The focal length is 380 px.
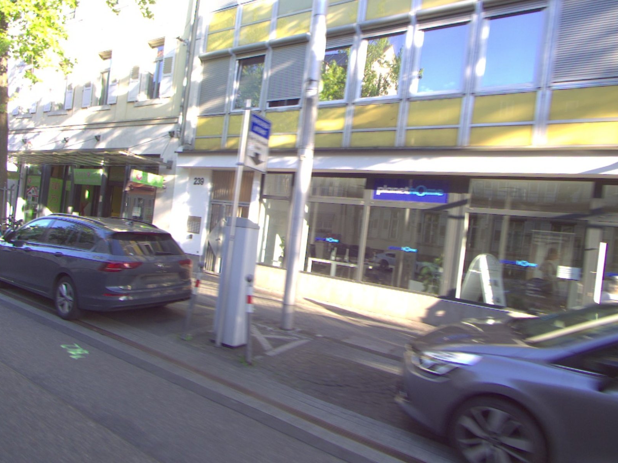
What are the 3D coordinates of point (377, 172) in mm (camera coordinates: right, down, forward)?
(1542, -1274, 8671)

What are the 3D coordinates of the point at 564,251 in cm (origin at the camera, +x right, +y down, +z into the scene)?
(590, 44, 894)

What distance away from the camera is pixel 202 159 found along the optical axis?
36.5 ft

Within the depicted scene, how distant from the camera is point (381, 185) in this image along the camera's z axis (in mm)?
8785

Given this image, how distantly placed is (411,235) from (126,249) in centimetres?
1094

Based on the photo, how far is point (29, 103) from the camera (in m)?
18.2

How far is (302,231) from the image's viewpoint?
20.5 feet

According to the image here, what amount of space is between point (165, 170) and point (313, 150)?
7.65 m

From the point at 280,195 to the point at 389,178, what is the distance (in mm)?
3738

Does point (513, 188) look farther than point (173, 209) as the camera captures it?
No

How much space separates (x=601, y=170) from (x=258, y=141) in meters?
5.72

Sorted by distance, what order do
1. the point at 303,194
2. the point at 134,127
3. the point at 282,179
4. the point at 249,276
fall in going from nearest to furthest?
the point at 249,276 < the point at 303,194 < the point at 282,179 < the point at 134,127

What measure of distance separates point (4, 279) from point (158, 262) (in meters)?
3.20

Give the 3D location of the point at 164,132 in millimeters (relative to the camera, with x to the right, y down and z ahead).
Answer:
(-4727, -3121, 12437)

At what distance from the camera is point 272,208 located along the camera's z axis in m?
10.9

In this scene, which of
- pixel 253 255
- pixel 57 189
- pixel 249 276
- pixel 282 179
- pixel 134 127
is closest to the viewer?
pixel 249 276

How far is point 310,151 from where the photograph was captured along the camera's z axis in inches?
245

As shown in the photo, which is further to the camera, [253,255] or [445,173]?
[445,173]

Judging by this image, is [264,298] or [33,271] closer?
[33,271]

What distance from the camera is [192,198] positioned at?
11.8 meters

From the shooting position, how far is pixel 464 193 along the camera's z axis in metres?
7.90

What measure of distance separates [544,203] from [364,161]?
5219 millimetres

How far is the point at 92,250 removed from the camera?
211 inches
